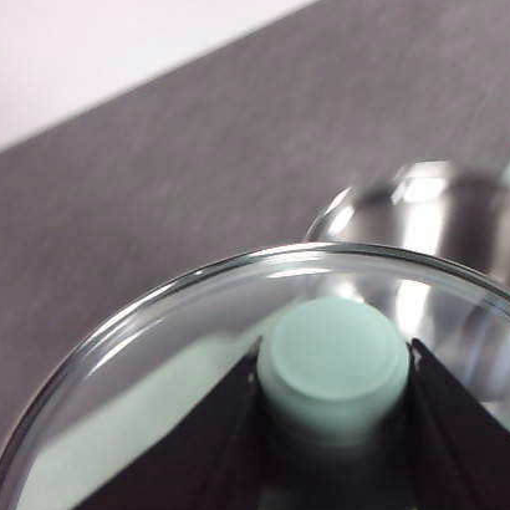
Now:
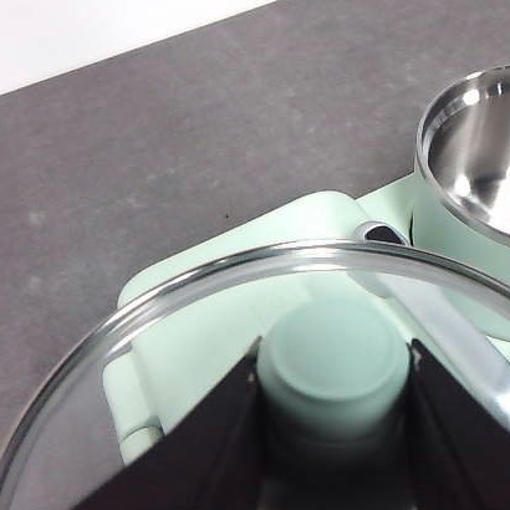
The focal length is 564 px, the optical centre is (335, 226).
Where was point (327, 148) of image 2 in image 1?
[212, 253]
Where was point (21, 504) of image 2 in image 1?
moved
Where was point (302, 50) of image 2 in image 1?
[173, 137]
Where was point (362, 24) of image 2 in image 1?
[236, 100]
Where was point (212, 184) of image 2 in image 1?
[79, 320]
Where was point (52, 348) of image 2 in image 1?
out of view
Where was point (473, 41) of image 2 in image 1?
[354, 108]
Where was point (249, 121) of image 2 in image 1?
[118, 232]
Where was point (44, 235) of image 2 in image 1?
out of view
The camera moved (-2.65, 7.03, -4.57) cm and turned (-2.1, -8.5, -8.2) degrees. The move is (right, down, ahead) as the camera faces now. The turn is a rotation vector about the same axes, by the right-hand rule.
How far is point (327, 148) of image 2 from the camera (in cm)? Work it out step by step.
Match in image 1: (212, 253)
Lens distortion: small
Corrected for the turn = (212, 253) rotated by (2.1, 8.5, 8.2) degrees = (296, 220)
Shift in y = 220 − 148 = 72 px
Pixels from centre = 220 − 226 = -6 px
Depth = (focal length × move down − pixels from centre × move ahead) ÷ shift = (564 × 7.03 − (-6) × (-4.57)) ÷ 72 = (3964.92 − 27.42) ÷ 72 = 3937.5 ÷ 72 = 54.7 cm
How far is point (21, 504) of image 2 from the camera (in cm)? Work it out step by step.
Match in image 1: it moved, so can't triangulate
Estimated depth ≈ 13.1 cm
